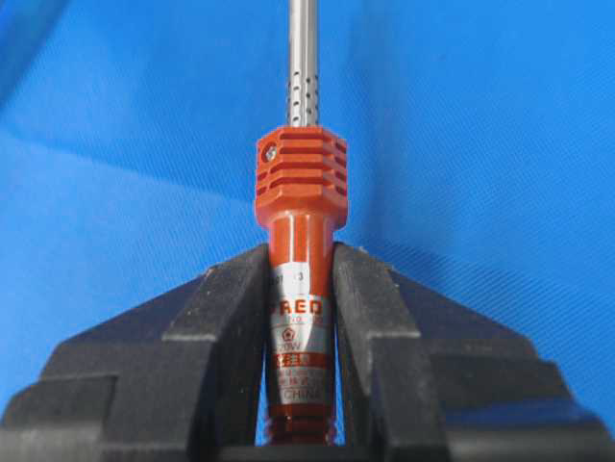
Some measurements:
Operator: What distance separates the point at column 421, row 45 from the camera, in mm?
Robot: I'd say 223 millimetres.
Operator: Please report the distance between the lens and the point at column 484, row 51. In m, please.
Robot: The depth is 0.218 metres.
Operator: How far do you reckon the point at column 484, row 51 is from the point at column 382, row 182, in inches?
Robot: I get 2.4 inches.
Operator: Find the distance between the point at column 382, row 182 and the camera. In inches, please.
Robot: It's roughly 8.1 inches from the lens.
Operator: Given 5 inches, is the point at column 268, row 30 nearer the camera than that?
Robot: nope
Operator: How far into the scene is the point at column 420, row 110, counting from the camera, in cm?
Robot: About 21.3 centimetres.
